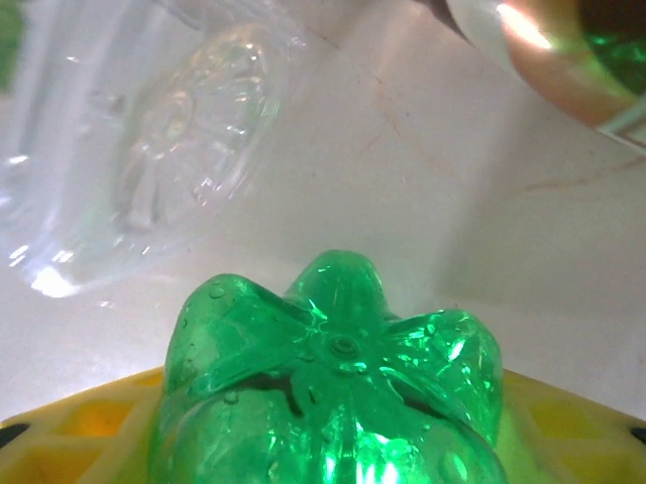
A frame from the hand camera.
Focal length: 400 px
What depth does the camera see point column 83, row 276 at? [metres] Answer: about 0.140 m
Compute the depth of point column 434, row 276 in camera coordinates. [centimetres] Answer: about 11.2 cm
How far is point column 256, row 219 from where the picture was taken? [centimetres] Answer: about 11.7 cm
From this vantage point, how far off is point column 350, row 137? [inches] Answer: about 4.0 in
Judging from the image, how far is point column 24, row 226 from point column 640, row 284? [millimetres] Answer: about 189 mm
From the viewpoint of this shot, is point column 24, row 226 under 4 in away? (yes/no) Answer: no
